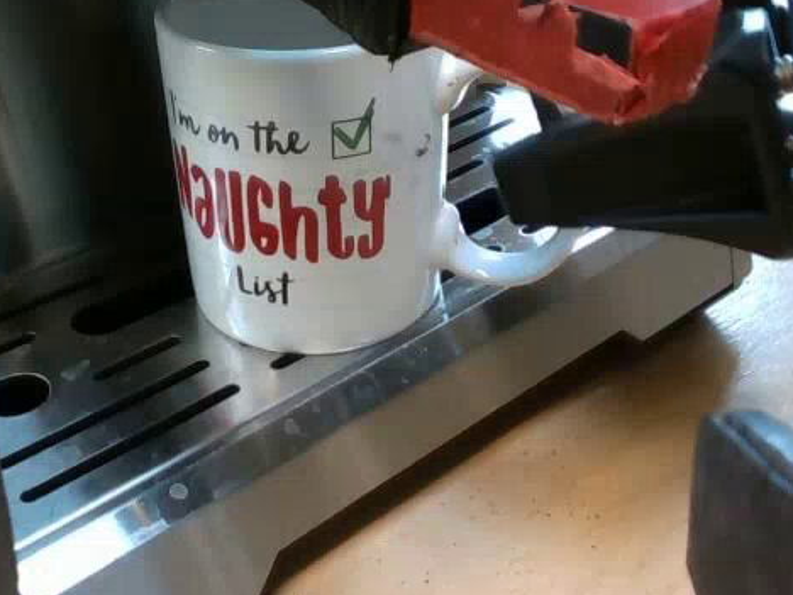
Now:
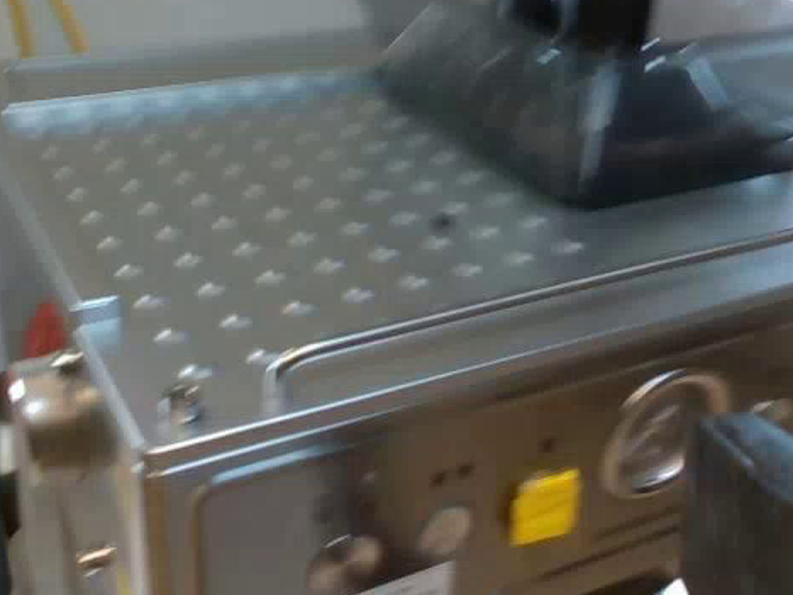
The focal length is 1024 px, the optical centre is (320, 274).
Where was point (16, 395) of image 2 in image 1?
out of view
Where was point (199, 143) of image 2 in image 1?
out of view
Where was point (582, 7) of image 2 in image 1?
out of view
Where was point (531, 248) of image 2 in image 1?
out of view
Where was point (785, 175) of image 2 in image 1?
out of view
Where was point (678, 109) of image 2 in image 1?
out of view
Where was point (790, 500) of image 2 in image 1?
on the gripper
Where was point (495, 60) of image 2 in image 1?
out of view
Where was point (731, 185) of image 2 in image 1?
out of view
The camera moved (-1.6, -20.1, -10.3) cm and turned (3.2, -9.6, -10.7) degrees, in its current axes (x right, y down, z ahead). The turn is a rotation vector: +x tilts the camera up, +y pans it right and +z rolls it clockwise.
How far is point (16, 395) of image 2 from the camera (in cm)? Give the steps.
Same point in image 1: out of view, so can't triangulate
Estimated depth: about 30.1 cm
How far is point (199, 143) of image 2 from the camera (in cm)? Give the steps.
Same point in image 1: out of view, so can't triangulate
Estimated depth: about 37.1 cm
